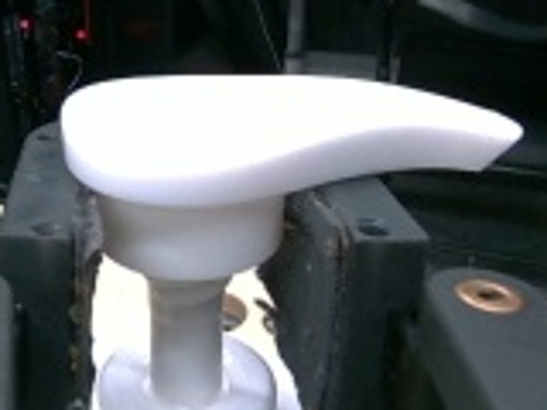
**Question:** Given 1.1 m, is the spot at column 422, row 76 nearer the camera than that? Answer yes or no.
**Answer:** No.

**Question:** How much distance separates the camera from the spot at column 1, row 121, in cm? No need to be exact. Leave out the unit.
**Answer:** 175

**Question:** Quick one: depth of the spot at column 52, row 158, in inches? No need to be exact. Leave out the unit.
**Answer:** 4

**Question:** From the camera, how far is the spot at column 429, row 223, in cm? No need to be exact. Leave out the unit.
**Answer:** 188

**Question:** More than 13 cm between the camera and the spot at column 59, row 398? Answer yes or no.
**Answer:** No.

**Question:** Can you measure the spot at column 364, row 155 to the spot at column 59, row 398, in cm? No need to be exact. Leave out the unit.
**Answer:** 5

